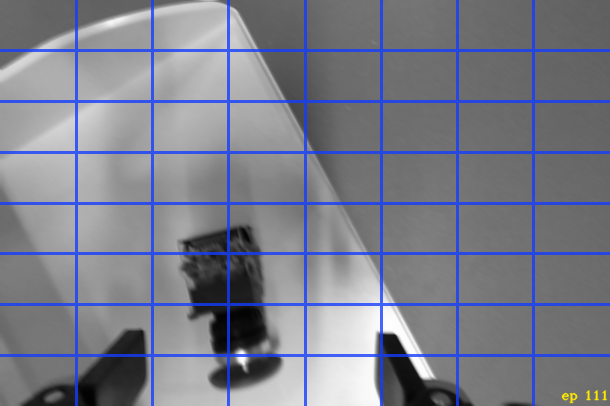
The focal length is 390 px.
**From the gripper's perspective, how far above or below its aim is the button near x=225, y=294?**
0.9 centimetres up

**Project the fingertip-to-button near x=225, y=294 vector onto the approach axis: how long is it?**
3.1 centimetres

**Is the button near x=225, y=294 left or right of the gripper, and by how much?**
2.1 centimetres to the left

